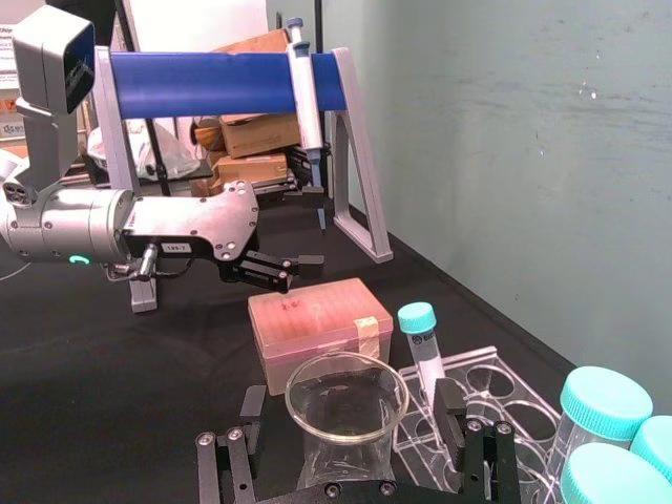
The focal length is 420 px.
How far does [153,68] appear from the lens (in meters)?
0.434

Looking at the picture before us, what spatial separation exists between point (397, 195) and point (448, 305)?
0.909m

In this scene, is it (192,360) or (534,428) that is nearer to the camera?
(534,428)

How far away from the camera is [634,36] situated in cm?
61.2

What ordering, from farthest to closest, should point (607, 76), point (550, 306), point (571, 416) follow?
1. point (550, 306)
2. point (607, 76)
3. point (571, 416)

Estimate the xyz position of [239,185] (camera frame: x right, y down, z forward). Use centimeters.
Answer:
(-7.6, -5.5, 33.3)

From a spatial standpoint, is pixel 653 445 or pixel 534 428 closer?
pixel 653 445

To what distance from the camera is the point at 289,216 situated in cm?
73.9

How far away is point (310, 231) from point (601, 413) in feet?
1.750

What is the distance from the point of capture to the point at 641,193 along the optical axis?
0.641 metres

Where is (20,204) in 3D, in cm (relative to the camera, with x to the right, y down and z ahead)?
(-21.6, -3.4, 28.1)

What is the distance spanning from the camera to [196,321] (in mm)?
450

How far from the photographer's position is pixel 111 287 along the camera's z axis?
1.705 feet

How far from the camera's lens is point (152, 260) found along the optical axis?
11.59 inches

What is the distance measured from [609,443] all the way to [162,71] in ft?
1.589

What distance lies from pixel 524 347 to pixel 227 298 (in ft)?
1.077

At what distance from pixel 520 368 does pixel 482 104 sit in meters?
0.713

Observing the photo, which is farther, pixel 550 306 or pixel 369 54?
pixel 369 54

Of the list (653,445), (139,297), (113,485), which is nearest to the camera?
(653,445)

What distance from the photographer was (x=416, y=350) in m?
0.251

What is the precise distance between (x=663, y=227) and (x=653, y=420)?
0.590m

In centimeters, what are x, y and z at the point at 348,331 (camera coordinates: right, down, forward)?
(1.2, 6.7, 35.3)

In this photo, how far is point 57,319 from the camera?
0.460 m
